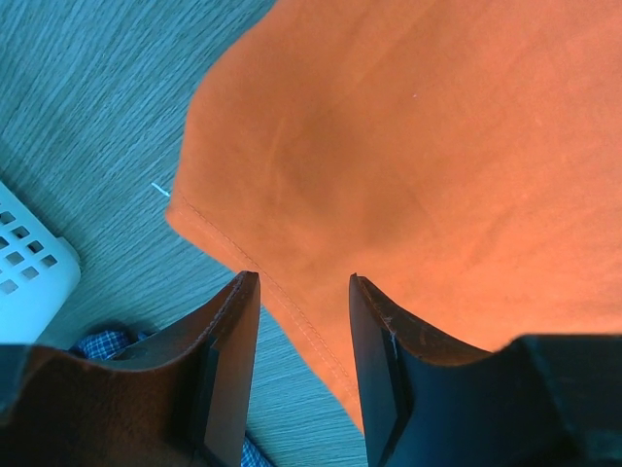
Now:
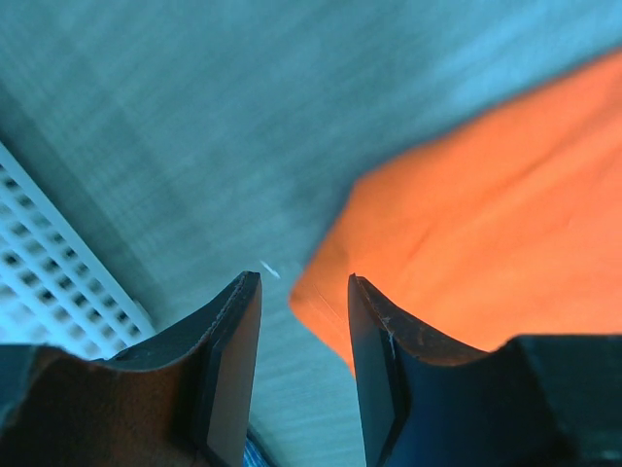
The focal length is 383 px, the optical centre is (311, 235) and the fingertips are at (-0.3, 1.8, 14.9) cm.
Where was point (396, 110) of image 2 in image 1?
out of view
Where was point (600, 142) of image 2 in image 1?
out of view
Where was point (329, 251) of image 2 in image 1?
[194, 154]
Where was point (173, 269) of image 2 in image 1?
[83, 200]
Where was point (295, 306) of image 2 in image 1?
[170, 217]
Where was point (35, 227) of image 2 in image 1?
out of view
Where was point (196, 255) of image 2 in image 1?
[97, 182]
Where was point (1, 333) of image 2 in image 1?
out of view
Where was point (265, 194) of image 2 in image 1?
[136, 108]
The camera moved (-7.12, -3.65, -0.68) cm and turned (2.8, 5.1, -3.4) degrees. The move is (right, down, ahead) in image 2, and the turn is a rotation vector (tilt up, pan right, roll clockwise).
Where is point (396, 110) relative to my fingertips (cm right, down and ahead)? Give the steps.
In image 1: out of view, so can't triangulate
Depth by eye ≈ 14.6 cm
Right of the camera = (x - centre x) * depth / focal length = (396 - 311) * 14.6 / 383 = 3.2 cm
Down from the camera = (y - centre y) * depth / focal length = (110 - 235) * 14.6 / 383 = -4.8 cm
Offset = (right, down, depth) - fingertips = (3.2, -4.8, 14.6) - (-0.3, 1.8, 14.9) = (3.5, -6.6, -0.3) cm
Would closing now pinch that exact spot? no
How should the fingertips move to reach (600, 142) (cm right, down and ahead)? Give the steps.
In image 1: out of view, so can't triangulate
Depth by eye ≈ 13.1 cm
Right of the camera = (x - centre x) * depth / focal length = (600 - 311) * 13.1 / 383 = 9.9 cm
Down from the camera = (y - centre y) * depth / focal length = (142 - 235) * 13.1 / 383 = -3.2 cm
Offset = (right, down, depth) - fingertips = (9.9, -3.2, 13.1) - (-0.3, 1.8, 14.9) = (10.2, -5.0, -1.8) cm
Would closing now pinch that exact spot? no
